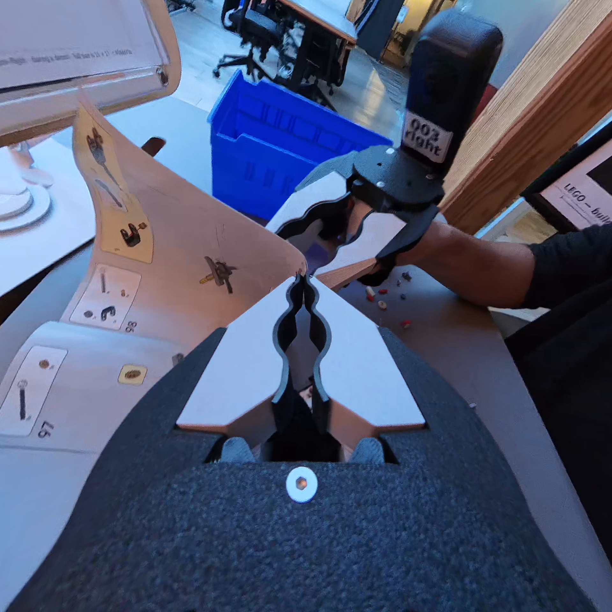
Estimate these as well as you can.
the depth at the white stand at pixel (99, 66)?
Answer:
18.0cm
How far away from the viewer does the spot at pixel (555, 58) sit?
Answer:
55.1cm
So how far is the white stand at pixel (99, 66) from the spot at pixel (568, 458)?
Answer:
60.8cm
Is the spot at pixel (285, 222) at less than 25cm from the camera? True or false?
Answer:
true
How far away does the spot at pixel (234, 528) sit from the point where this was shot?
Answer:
4.4cm
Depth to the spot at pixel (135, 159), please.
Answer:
14.7cm
